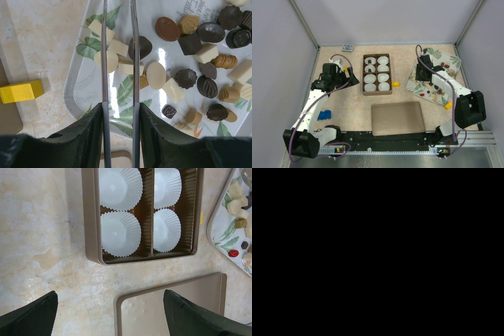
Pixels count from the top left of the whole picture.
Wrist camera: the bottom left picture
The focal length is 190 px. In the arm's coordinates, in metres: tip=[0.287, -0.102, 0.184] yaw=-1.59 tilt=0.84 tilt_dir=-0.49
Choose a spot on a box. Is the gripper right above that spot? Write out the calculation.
Box: pixel (92, 232)
Where the gripper would land: (63, 269)
Gap right in the picture: about 0.036 m
Gap up in the picture: about 0.058 m
Picture right, in the arm's axes = (cos(yaw), sin(yaw)) = (cos(-1.59), sin(-1.59)) = (-0.019, -1.000)
Picture up, in the arm's axes = (-sin(yaw), cos(yaw)) = (1.000, -0.019)
Move = gap right * picture right + gap up * picture up = 0.036 * (-0.019, -1.000) + 0.058 * (1.000, -0.019) = (0.057, -0.037) m
New position = tip + move = (0.287, -0.102) + (0.057, -0.037) = (0.344, -0.139) m
Length of the move = sqrt(0.057^2 + (-0.037)^2) = 0.068 m
Lined up (within 0.02 m)? 0.068 >= 0.02, so no
